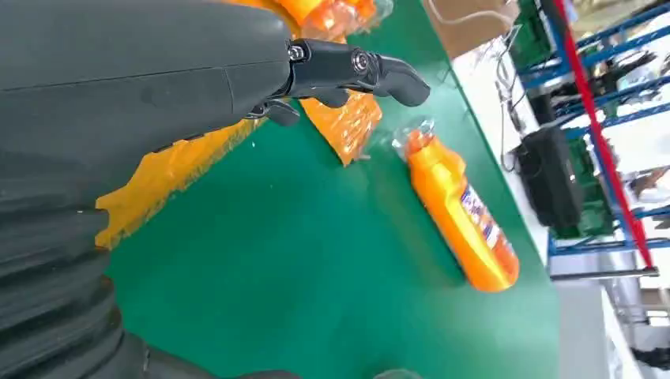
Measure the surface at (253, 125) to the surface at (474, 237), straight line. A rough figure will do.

About 333 millimeters

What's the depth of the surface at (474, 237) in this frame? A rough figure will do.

About 469 millimeters

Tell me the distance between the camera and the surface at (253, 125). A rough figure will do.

About 313 millimeters

